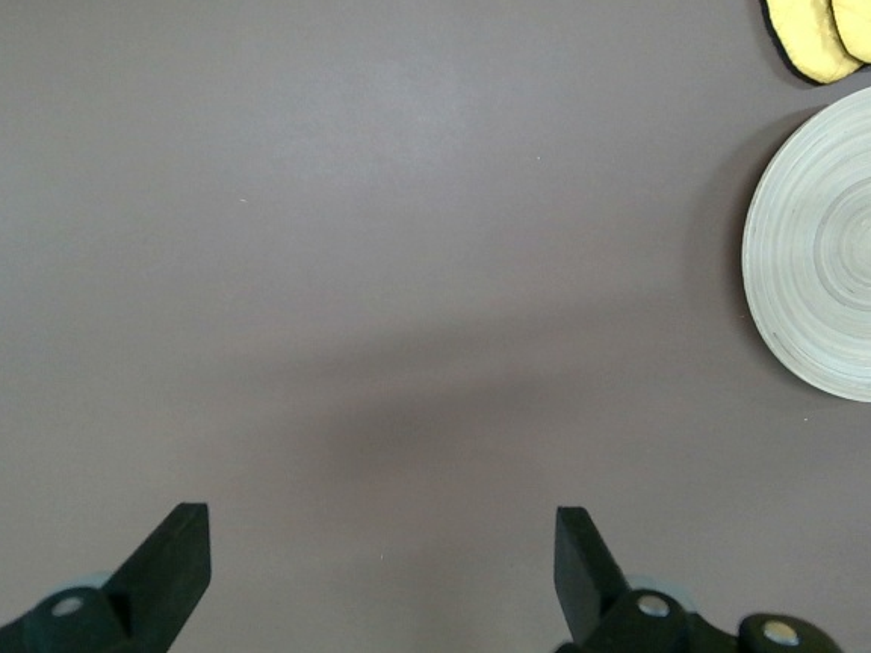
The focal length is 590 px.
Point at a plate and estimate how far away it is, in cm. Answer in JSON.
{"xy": [821, 233], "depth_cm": 55.1}
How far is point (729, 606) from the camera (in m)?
0.623
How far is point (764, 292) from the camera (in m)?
0.551
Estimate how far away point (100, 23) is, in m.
0.524
